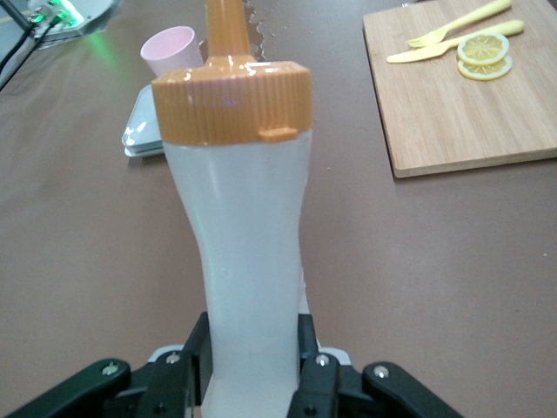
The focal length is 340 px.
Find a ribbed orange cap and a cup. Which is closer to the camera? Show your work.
Ribbed orange cap: pixel (238, 99), depth ≈ 8.9 cm
Cup: pixel (171, 50), depth ≈ 46.1 cm
Compare the depths: 8.9 < 46.1
Closer: ribbed orange cap
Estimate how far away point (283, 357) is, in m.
0.123
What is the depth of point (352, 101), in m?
0.473
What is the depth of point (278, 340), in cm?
12.2
